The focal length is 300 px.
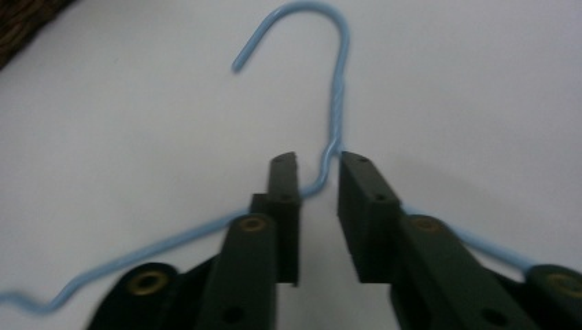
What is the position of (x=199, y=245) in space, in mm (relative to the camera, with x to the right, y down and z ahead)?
(-42, 37, 139)

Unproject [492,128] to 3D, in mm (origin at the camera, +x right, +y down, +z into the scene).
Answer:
(86, -16, 126)

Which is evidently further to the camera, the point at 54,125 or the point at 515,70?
the point at 54,125

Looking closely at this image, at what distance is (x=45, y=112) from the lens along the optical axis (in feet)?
0.580

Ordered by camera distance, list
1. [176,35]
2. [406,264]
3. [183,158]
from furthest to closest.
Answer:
[176,35] > [183,158] > [406,264]

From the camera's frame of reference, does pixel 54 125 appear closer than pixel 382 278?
No

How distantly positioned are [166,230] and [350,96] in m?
0.109

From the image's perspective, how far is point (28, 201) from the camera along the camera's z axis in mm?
164

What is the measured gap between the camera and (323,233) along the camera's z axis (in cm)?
12.9

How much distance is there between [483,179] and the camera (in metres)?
0.122

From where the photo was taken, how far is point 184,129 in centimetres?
15.5

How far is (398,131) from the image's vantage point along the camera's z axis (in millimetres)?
133

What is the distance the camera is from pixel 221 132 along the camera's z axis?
0.150m

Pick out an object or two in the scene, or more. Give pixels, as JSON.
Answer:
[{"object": "hanger", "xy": [335, 114]}]

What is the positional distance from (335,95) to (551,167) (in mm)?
93

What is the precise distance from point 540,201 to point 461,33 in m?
0.081

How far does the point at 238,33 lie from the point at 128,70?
6.8cm

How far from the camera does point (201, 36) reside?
168mm
